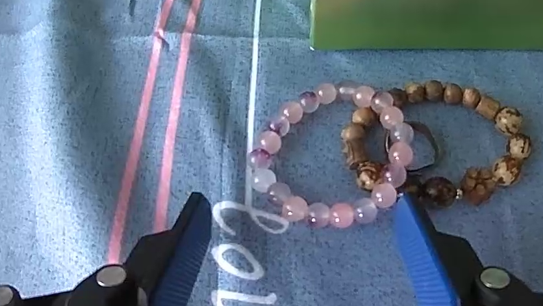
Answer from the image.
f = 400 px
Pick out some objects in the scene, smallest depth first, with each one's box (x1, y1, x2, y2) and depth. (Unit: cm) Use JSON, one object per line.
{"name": "brown wooden bead bracelet", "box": [341, 79, 532, 208], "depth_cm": 13.0}
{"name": "pink bead bracelet", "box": [247, 82, 414, 229], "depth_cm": 13.0}

